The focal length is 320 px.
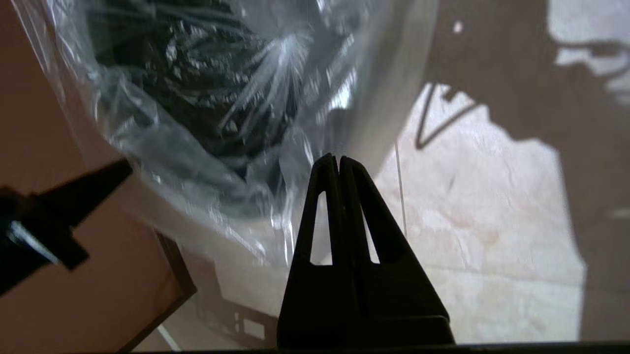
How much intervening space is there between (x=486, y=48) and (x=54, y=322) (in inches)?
34.25

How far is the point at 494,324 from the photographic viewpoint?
0.508m

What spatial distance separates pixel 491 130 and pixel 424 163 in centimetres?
9.6

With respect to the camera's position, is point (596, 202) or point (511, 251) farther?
point (511, 251)

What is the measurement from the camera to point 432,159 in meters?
0.447

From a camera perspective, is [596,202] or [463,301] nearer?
[596,202]

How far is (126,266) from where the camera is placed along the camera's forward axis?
28.84 inches

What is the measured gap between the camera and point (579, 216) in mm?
392

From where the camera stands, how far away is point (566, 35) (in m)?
0.330

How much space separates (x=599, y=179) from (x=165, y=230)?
2.808 feet

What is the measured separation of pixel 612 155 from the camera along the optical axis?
0.353 metres

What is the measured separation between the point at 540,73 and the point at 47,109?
0.799m

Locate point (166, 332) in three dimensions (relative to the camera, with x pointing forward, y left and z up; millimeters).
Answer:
(1094, 519, -532)

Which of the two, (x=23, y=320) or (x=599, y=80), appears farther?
(x=23, y=320)

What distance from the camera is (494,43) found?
361 millimetres

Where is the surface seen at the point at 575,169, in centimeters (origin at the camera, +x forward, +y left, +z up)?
(37.4, -30.9, 1.1)

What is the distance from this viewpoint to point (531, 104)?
0.369 meters
